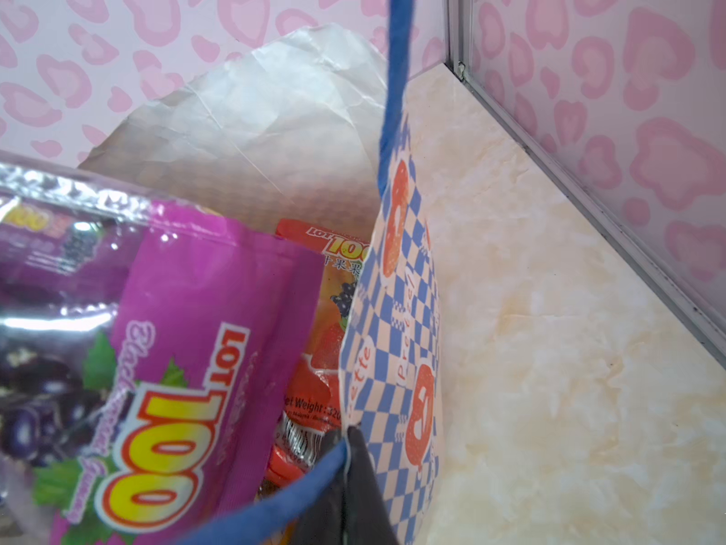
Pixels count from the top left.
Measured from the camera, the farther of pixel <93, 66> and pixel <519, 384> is pixel <93, 66>.
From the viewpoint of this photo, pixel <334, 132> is 0.181 m away.
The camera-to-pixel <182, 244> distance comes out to 0.081 m.
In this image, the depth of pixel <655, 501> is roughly 0.257 m.
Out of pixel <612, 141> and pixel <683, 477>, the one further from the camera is pixel <612, 141>.
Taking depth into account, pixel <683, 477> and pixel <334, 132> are 0.361 m apart.
